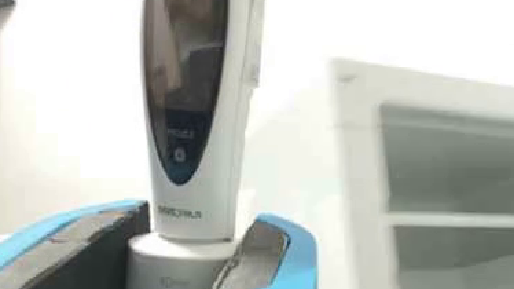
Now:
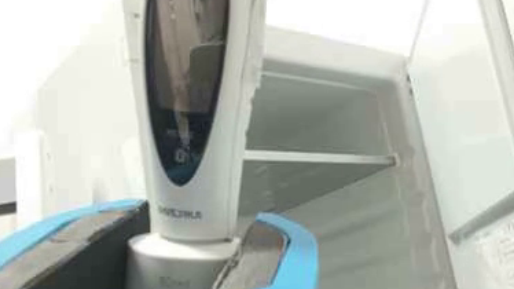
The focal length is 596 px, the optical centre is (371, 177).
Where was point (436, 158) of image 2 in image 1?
out of view
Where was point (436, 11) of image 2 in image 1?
out of view
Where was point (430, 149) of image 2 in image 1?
out of view
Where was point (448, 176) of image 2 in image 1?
out of view
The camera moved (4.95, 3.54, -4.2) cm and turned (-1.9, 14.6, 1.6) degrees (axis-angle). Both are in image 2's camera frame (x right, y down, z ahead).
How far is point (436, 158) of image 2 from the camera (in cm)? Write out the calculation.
Same point in image 1: out of view, so can't triangulate
Depth by eye ≈ 59.7 cm
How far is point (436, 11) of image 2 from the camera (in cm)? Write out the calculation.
Same point in image 1: out of view, so can't triangulate
Depth by eye ≈ 49.5 cm
